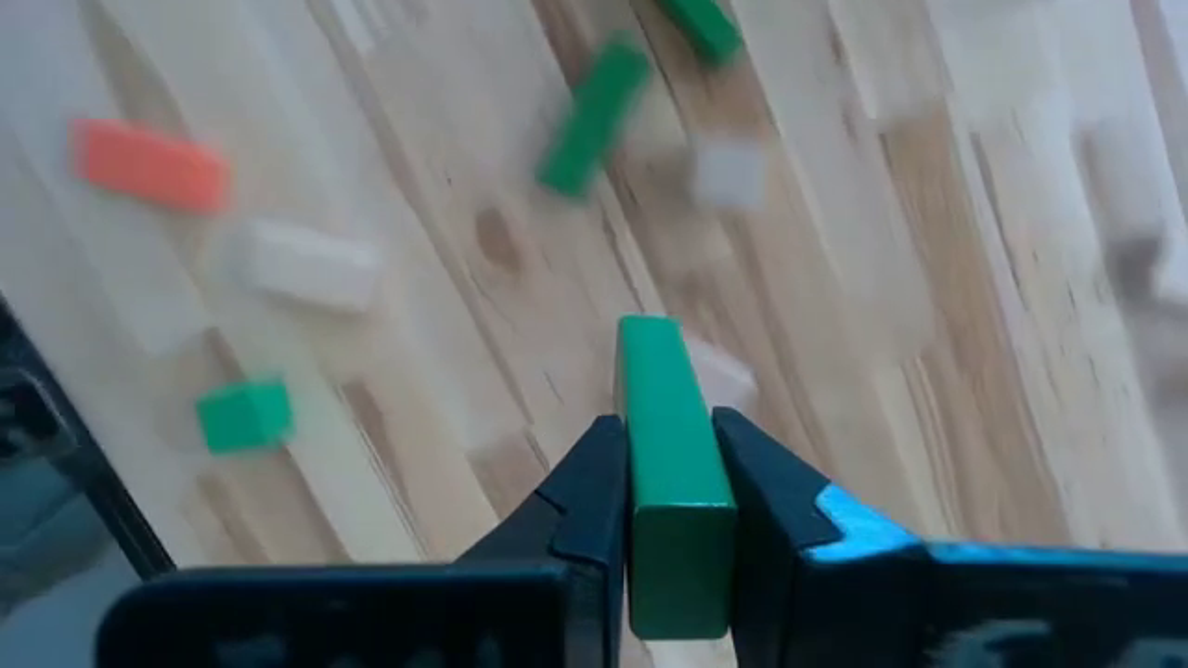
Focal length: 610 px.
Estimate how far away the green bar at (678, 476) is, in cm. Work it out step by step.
True size: about 1.3 cm
Endpoints: (630, 479), (725, 474)
Size in the image = sqrt((725 - 630)^2 + (479 - 474)^2) = 95 px
Depth = focal length * true size / size in the image = 610 * 1.3 / 95 = 8.3 cm
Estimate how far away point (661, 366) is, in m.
0.118
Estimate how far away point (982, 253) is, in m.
0.315
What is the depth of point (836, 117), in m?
0.302
